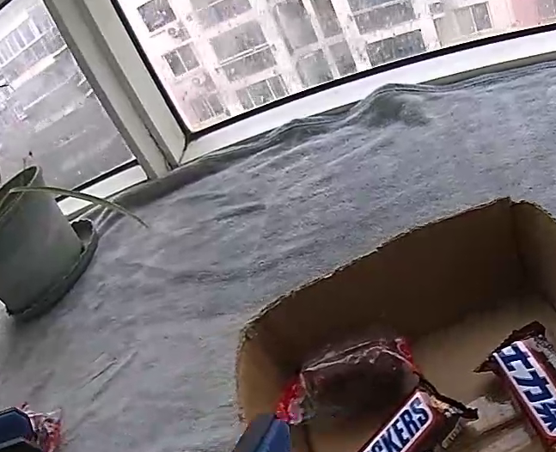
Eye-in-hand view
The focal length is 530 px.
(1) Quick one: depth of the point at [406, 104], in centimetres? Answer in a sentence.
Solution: Measured from the camera, the point at [406, 104] is 50.2 cm away.
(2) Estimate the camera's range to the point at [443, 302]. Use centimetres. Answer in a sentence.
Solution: The point at [443, 302] appears at a camera distance of 28.4 cm.
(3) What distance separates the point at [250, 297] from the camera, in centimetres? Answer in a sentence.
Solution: The point at [250, 297] sits 40.1 cm from the camera.
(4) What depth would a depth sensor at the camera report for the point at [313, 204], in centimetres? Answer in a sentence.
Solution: From the look of it, the point at [313, 204] is 45.7 cm from the camera.
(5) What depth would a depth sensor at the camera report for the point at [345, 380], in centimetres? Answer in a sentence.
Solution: The depth of the point at [345, 380] is 25.6 cm.
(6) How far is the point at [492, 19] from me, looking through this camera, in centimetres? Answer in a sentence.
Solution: From the viewpoint of this photo, the point at [492, 19] is 50.5 cm away.
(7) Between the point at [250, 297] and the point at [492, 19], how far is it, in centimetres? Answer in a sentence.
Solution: The vector from the point at [492, 19] to the point at [250, 297] has a length of 38.2 cm.
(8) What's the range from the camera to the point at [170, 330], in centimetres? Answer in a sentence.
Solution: The depth of the point at [170, 330] is 42.0 cm.
